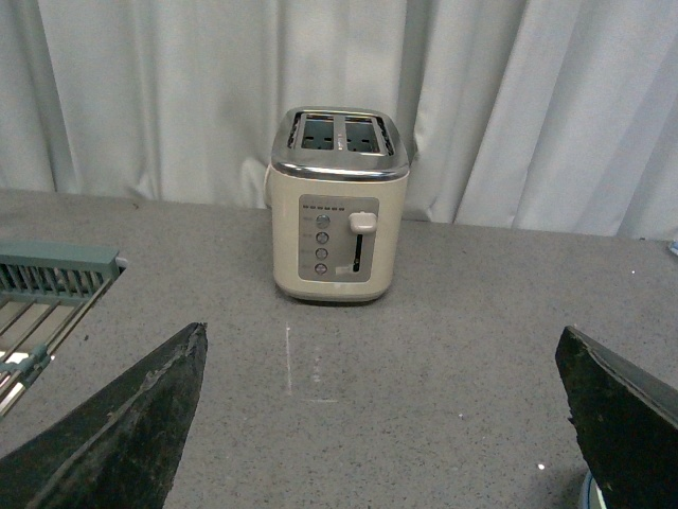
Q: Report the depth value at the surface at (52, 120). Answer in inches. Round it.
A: 27 inches.
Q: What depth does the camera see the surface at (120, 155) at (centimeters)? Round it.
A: About 70 centimeters.
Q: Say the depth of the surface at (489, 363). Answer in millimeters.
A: 460 millimeters from the camera.
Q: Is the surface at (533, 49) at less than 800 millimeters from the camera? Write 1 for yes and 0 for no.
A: 1
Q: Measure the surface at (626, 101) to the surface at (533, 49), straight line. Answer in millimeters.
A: It's about 167 millimeters.
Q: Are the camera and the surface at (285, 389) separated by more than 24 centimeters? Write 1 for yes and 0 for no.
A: 1
